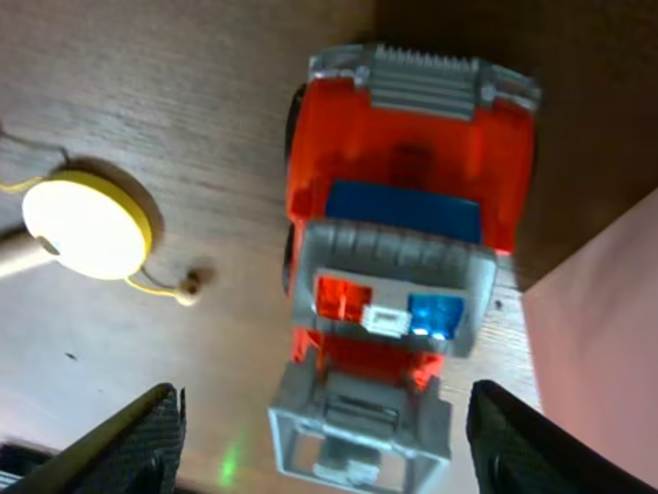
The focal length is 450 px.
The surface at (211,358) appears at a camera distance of 24.1 cm.
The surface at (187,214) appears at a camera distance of 17.8 cm.
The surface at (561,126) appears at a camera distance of 12.9 cm.
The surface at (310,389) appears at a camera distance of 9.7 cm.
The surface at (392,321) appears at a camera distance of 8.6 cm.
